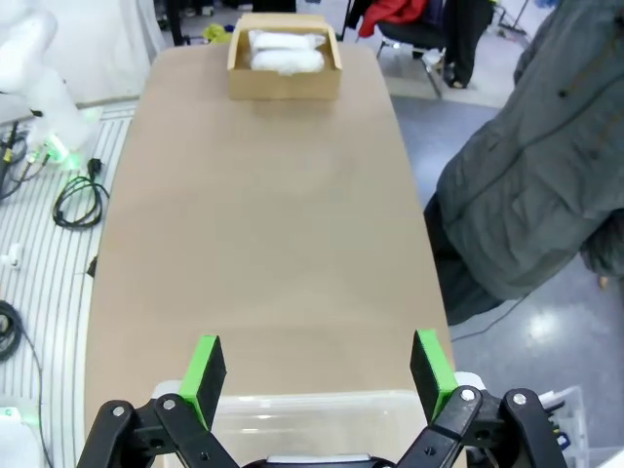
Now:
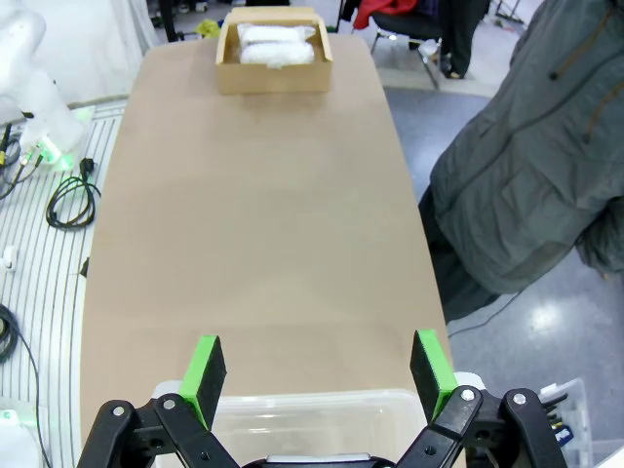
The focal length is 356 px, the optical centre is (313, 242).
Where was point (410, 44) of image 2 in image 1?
[414, 53]
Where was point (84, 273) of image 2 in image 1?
[91, 272]
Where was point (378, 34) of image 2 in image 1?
[383, 43]
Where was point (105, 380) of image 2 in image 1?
[112, 379]
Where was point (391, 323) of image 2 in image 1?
[395, 327]
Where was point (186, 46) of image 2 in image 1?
[196, 50]
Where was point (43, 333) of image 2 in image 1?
[47, 332]
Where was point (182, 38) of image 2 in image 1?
[188, 42]
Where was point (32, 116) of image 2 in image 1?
[41, 114]
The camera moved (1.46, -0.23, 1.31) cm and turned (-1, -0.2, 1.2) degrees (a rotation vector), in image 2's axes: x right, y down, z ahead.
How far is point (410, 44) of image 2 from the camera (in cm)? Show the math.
Match in image 1: (414, 53)
Lens distortion: too large to triangulate
Depth ≈ 233.3 cm
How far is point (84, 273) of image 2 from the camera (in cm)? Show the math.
Match in image 1: (91, 272)
Lens distortion: too large to triangulate
Depth ≈ 64.5 cm
